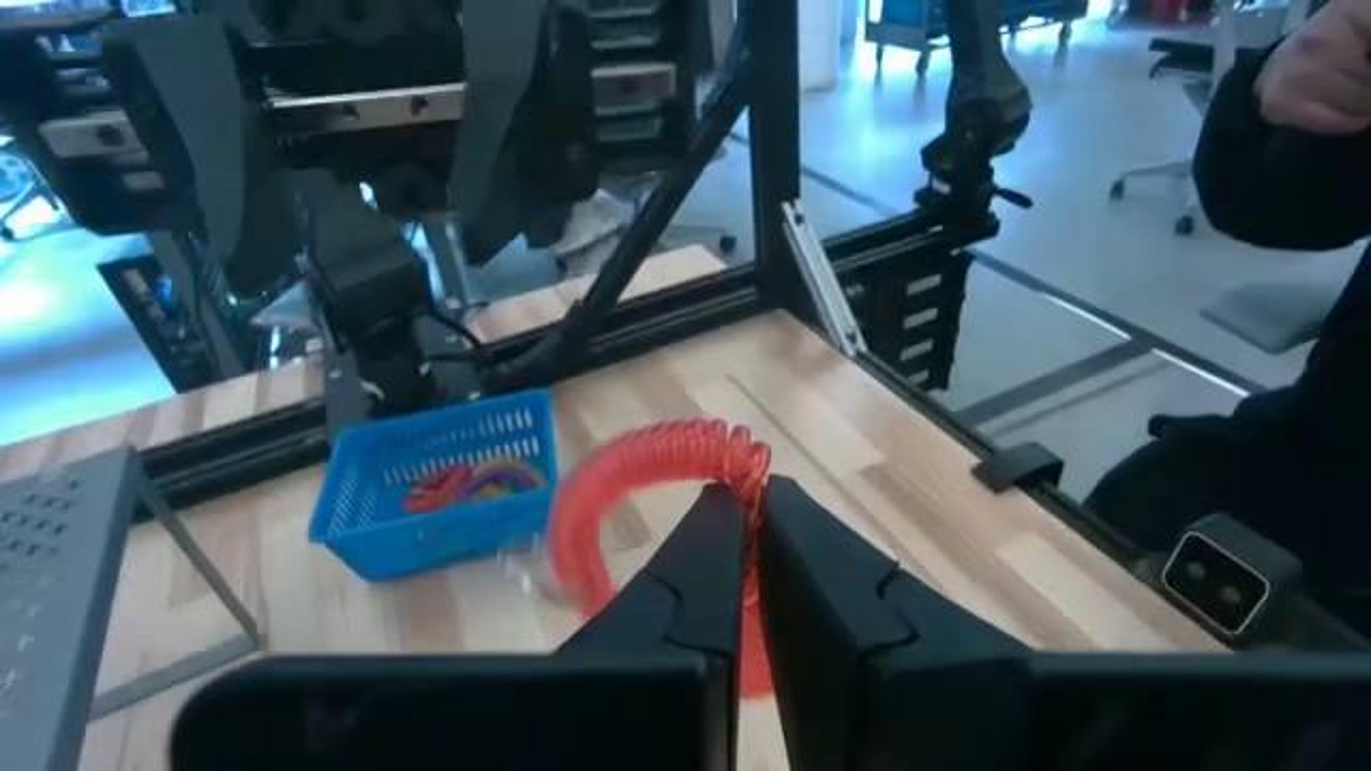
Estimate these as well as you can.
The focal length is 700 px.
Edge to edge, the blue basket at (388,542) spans 15 centimeters.
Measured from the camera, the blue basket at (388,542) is 43 centimeters away.
